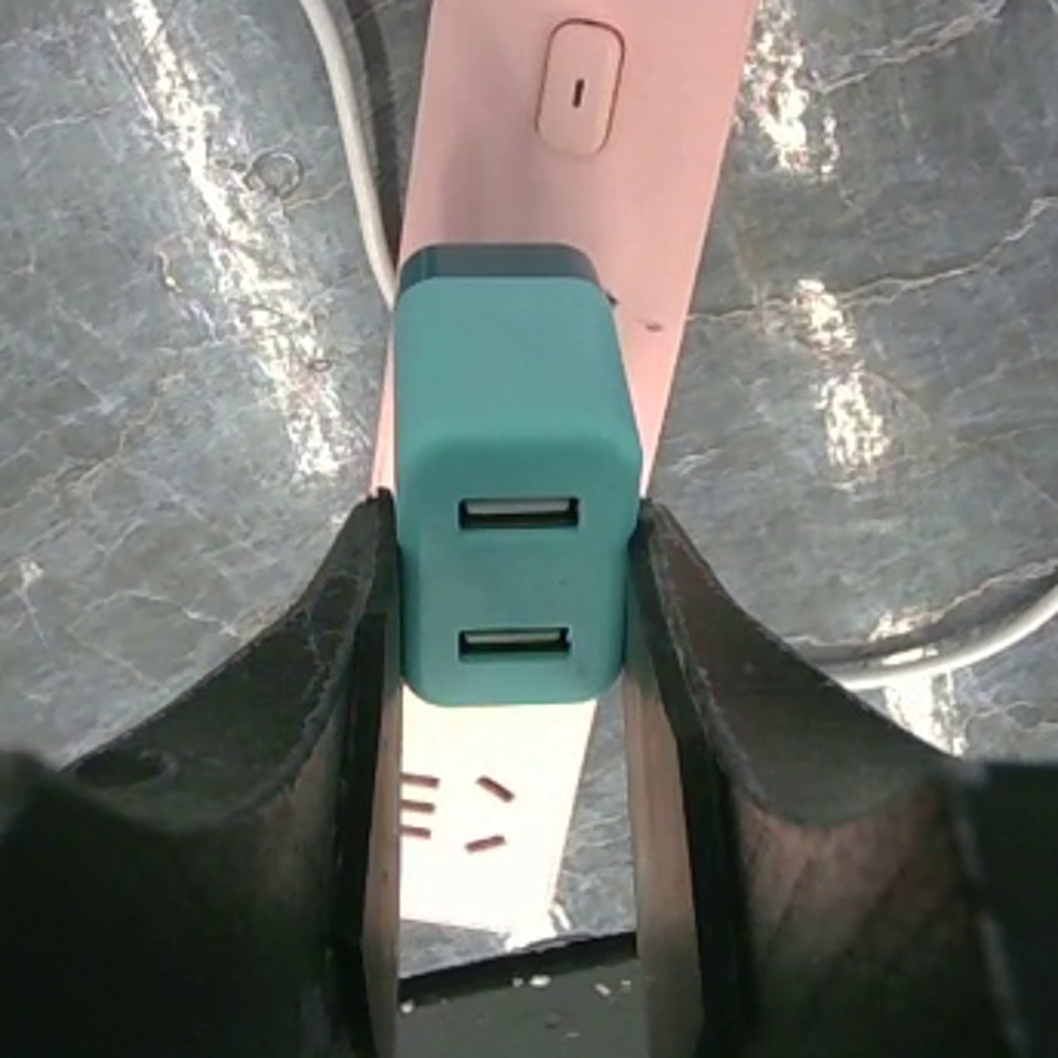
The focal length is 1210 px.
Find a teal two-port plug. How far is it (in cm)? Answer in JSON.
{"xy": [518, 484], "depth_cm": 12.4}
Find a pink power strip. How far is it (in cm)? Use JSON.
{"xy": [607, 26], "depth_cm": 16.5}
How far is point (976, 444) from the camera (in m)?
0.226
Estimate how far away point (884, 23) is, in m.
0.196
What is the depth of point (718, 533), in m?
0.232
